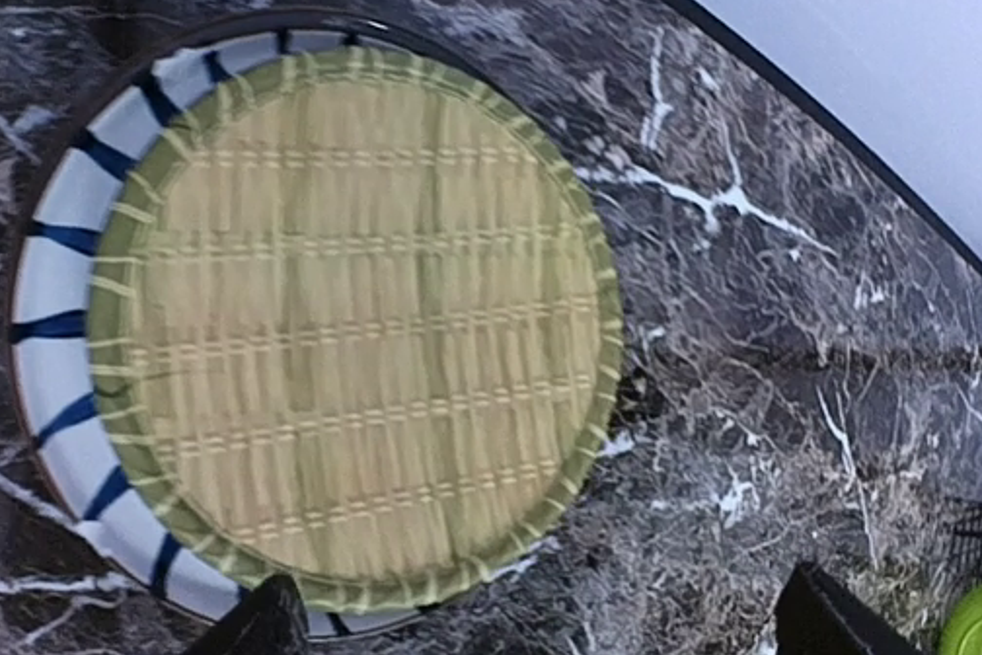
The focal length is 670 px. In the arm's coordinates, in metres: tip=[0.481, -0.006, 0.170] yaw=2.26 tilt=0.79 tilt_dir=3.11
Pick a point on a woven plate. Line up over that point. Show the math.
Woven plate: pixel (353, 320)
Going straight down, the gripper lands at: (331, 485)
Gap right in the image ~ 0.009 m
Gap up in the image ~ 0.050 m
Image right, in the arm's axes = (cos(yaw), sin(yaw)) = (cos(2.26), sin(2.26)) = (-0.636, 0.772)
Image up, in the arm's axes = (-sin(yaw), cos(yaw)) = (-0.772, -0.636)
Move = gap right * image right + gap up * image up = 0.009 * (-0.636, 0.772) + 0.050 * (-0.772, -0.636) = (-0.044, -0.025) m
Goal = tip + move = (0.481, -0.006) + (-0.044, -0.025) = (0.437, -0.031) m
Distance to move = sqrt((-0.044)**2 + (-0.025)**2) = 0.051 m
Lined up before moving (within 0.02 m)? 0.051 >= 0.02, so no
